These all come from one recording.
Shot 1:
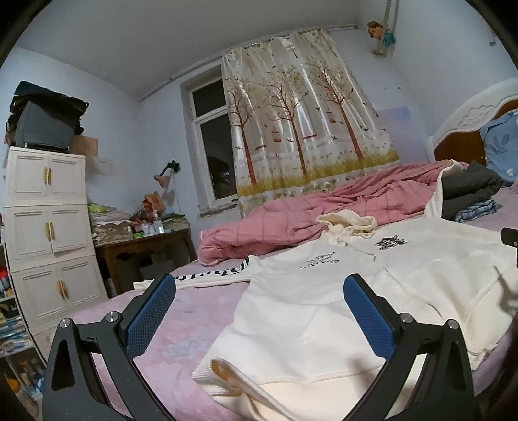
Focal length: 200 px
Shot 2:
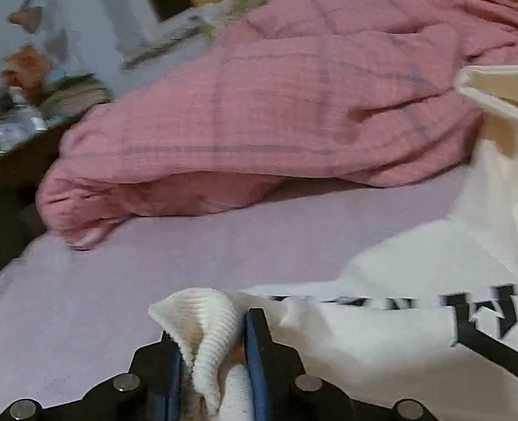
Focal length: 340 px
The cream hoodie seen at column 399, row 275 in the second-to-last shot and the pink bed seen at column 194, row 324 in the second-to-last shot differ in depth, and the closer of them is the cream hoodie.
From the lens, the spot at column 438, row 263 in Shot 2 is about 19.5 centimetres away.
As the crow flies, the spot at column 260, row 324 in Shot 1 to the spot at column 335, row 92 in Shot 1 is 181.1 centimetres.
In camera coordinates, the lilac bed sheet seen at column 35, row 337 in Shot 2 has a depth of 28.3 centimetres.
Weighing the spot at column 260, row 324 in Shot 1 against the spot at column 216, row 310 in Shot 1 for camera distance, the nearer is the spot at column 260, row 324 in Shot 1.
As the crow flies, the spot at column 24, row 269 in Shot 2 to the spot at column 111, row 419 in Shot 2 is 55.1 centimetres.
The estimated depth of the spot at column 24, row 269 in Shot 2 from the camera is 47.0 centimetres.
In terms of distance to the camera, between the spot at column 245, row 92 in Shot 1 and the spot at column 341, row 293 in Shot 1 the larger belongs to the spot at column 245, row 92 in Shot 1.
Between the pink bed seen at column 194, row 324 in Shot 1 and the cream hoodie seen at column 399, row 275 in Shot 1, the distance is 37.7 centimetres.
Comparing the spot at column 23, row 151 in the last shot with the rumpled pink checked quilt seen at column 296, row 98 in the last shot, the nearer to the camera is the rumpled pink checked quilt seen at column 296, row 98 in the last shot.
